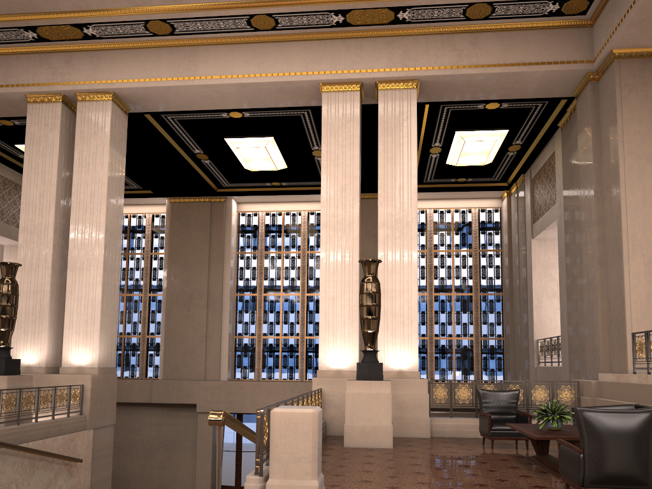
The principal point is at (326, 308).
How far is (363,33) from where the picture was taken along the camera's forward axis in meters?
10.2

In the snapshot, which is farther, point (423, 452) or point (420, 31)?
point (420, 31)

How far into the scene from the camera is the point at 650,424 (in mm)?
4624

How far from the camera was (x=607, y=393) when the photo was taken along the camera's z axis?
879 cm

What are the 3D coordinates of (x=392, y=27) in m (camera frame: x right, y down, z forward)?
(1.20, -5.06, 10.09)

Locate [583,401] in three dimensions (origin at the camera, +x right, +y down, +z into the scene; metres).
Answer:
(4.28, 1.54, 9.32)

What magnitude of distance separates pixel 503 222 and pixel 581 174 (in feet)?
21.7

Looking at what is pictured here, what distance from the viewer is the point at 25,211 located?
10.7 metres

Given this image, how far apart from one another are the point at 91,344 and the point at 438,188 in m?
10.7

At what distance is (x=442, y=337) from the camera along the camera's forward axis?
16.9 meters

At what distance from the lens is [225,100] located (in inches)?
436

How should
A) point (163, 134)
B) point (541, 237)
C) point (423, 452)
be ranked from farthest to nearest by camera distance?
1. point (541, 237)
2. point (163, 134)
3. point (423, 452)

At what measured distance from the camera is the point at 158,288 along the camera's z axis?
1799cm

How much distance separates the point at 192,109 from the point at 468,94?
5492mm

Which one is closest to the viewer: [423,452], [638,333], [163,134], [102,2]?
[423,452]

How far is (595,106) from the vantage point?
9.82 metres

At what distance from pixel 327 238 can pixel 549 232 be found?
21.3 ft

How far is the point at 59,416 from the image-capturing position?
32.5ft

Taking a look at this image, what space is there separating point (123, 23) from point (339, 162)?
4593mm

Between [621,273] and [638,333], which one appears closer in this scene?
[638,333]

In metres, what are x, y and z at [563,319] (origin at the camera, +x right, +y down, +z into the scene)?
(5.01, 0.23, 11.82)

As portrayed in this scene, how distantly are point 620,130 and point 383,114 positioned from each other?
12.9 ft
